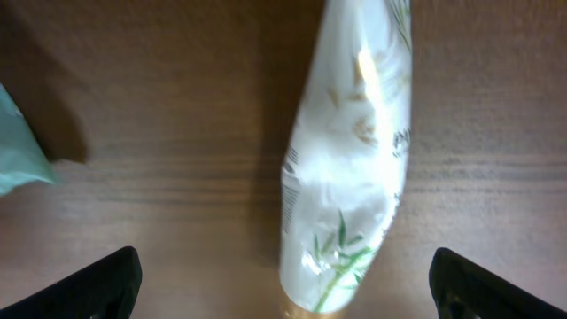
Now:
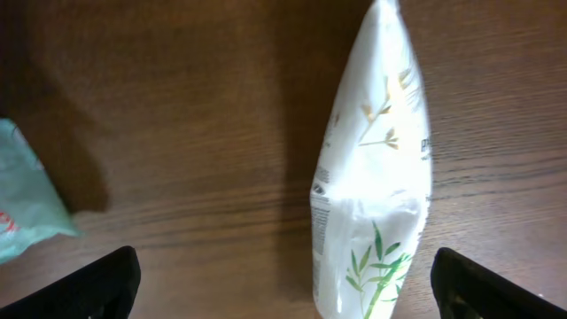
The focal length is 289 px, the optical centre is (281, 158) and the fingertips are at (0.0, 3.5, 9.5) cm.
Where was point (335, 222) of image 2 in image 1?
[302, 204]
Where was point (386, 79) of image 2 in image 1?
[355, 60]
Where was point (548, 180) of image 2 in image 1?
[555, 185]
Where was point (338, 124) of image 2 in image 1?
[307, 105]
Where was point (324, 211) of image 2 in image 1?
[293, 192]
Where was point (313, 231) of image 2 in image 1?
[282, 208]
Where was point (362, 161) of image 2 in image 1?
[330, 148]
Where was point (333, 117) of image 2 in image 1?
[303, 96]
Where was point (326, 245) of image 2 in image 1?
[292, 225]
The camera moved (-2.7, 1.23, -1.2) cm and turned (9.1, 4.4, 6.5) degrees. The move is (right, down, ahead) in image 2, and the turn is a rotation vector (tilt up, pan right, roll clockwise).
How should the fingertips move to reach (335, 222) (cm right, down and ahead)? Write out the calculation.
In image 1: (302, 204)
Lens distortion: small
With the camera's turn undone = (302, 204) rotated by (-9.1, -4.4, -6.5) degrees = (288, 251)
Shift in x = 288 - 335 = -47 px
Pixels from centre = 288 - 281 = 7 px
Depth = (focal length · move right - pixels from centre · move ahead) / shift = (289 · (-2.7) - 7 · (-1.2)) / (-47) = (-780.3 - (-8.4)) / (-47) = -771.9 / (-47) = 16.4 cm
Right of the camera = (x - centre x) · depth / focal length = (335 - 281) · 16.4 / 289 = 3.1 cm
Down from the camera = (y - centre y) · depth / focal length = (222 - 158) · 16.4 / 289 = 3.6 cm
Offset = (right, down, depth) - fingertips = (3.1, 3.6, 16.4) - (0.0, 3.5, 9.5) = (3.1, 0.1, 6.9) cm
Between the fingers? no
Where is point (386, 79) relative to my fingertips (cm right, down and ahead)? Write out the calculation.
In image 1: (355, 60)
Lens distortion: small
With the camera's turn undone = (355, 60) rotated by (-9.1, -4.4, -6.5) degrees = (321, 104)
Shift in x = 321 - 386 = -65 px
Pixels from centre = 321 - 281 = 40 px
Depth = (focal length · move right - pixels from centre · move ahead) / shift = (289 · (-2.7) - 40 · (-1.2)) / (-65) = (-780.3 - (-48)) / (-65) = -732.3 / (-65) = 11.3 cm
Right of the camera = (x - centre x) · depth / focal length = (386 - 281) · 11.3 / 289 = 4.1 cm
Down from the camera = (y - centre y) · depth / focal length = (79 - 158) · 11.3 / 289 = -3.1 cm
Offset = (right, down, depth) - fingertips = (4.1, -3.1, 11.3) - (0.0, 3.5, 9.5) = (4.1, -6.6, 1.8) cm
Between the fingers? no
